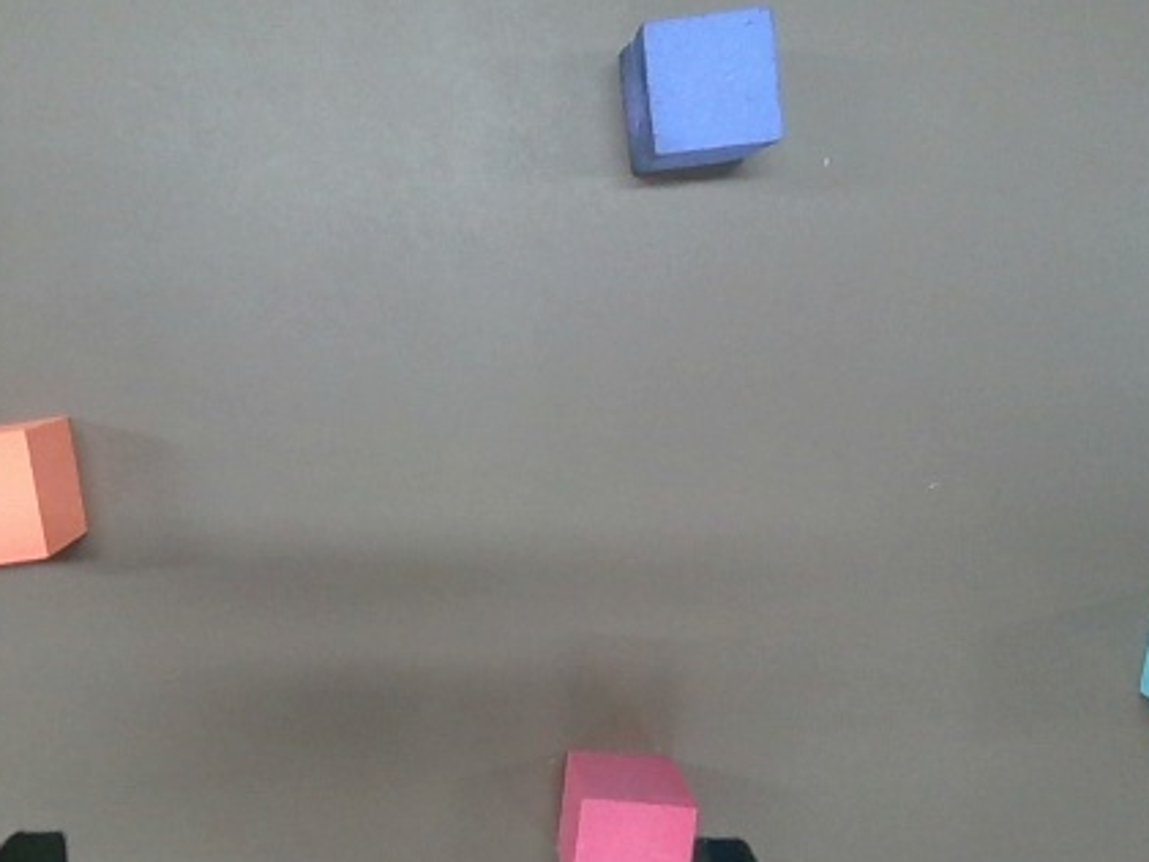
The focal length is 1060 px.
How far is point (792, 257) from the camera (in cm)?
54.0
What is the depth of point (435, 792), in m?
0.580
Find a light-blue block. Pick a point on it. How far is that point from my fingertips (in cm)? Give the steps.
Where the fingertips would meet: pixel (384, 861), depth ≈ 16.4 cm
Light-blue block: pixel (700, 75), depth ≈ 47.1 cm
Ahead = object depth - fingertip depth = 47.1 - 16.4 = 30.7 cm
Right of the fingertips ≈ 12.2 cm
Down from the fingertips ≈ -23.5 cm
Distance = √(ahead² + right² + down²) = √(30.7² + 12.2² + (-23.5)²) = 40.5 cm
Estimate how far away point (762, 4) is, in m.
0.521
